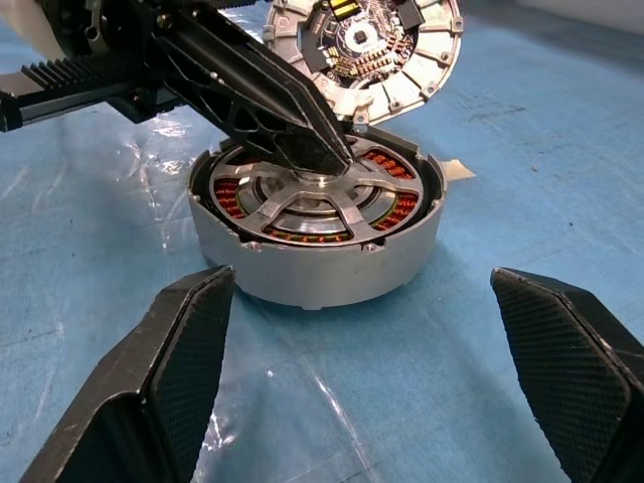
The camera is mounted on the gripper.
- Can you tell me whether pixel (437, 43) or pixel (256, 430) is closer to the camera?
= pixel (256, 430)
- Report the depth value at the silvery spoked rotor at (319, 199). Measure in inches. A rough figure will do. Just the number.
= 6
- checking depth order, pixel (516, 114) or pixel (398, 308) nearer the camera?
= pixel (398, 308)
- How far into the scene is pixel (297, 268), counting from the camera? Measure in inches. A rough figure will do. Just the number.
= 5
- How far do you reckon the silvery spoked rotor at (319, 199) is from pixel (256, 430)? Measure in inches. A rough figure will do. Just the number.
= 3
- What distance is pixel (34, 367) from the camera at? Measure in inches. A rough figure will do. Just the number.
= 5
